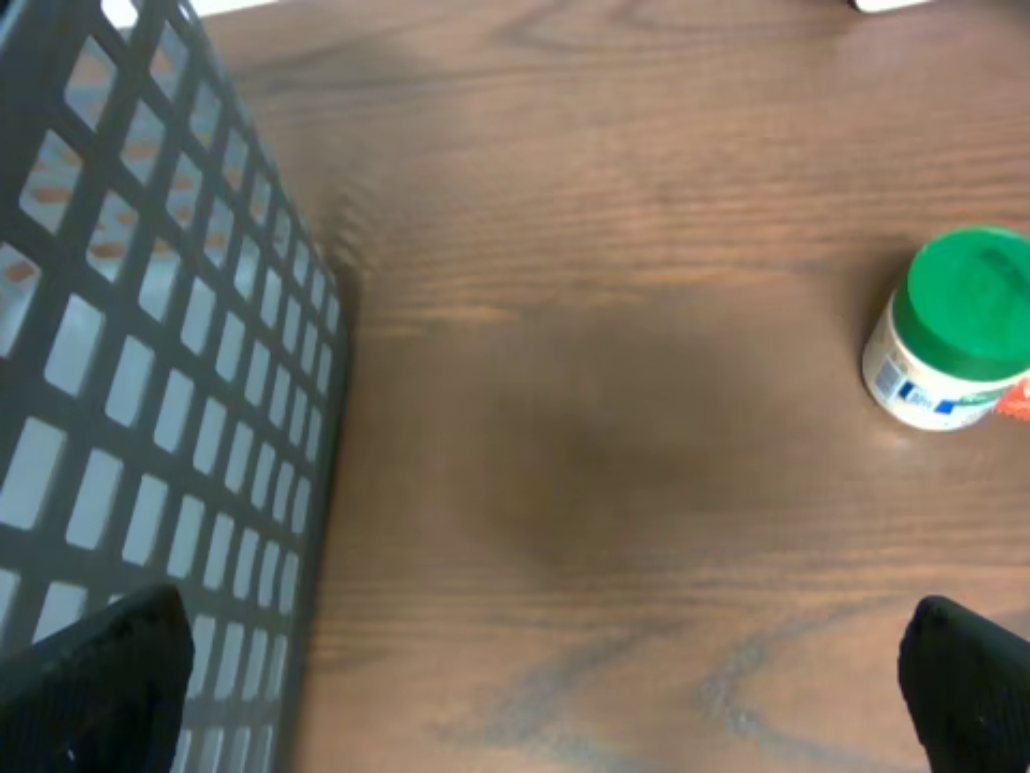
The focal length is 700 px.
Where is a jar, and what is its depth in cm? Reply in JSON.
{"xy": [979, 308], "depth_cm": 28.7}
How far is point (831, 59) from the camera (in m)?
0.46
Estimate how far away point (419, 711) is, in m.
0.33
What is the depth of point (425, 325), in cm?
42.1
